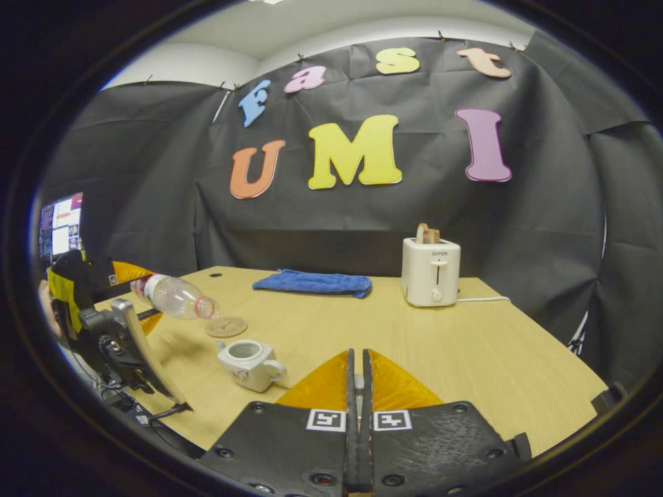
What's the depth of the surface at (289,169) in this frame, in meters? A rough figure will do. 0.87 meters from the camera.
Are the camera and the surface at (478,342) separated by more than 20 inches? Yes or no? No.
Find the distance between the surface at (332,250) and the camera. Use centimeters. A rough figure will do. The camera is 80 centimeters from the surface at (332,250).
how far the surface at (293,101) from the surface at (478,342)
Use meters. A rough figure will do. Around 1.27 meters.
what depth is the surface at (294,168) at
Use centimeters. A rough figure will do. The depth is 86 centimeters.
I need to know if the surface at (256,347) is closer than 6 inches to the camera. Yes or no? No.
